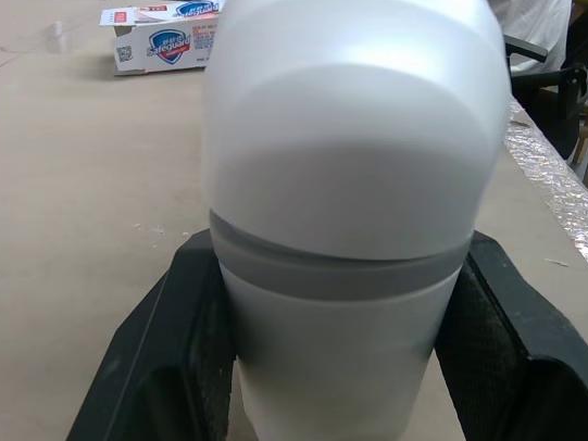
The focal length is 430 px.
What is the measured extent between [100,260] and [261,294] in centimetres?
12.1

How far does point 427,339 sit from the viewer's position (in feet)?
0.251

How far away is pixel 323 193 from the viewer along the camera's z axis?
55 millimetres

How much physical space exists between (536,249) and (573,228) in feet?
0.092

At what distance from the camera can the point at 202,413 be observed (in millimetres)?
63

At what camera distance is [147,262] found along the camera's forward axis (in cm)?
16.6

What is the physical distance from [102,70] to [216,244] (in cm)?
33.3

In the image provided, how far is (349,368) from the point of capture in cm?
7.2

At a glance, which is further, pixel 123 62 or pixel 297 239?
pixel 123 62

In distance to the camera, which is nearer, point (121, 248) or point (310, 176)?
point (310, 176)

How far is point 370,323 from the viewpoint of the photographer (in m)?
0.065

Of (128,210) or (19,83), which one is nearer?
(128,210)

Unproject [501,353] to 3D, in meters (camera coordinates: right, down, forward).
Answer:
(0.030, 0.019, 0.061)

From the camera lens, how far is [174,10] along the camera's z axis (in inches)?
12.91

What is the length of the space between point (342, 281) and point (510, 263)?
3.2cm

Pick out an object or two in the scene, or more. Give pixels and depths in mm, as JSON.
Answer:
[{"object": "soap pack", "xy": [164, 38], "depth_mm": 312}]

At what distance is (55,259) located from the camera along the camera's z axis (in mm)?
164

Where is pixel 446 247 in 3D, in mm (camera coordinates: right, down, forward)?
(22, 4, 62)
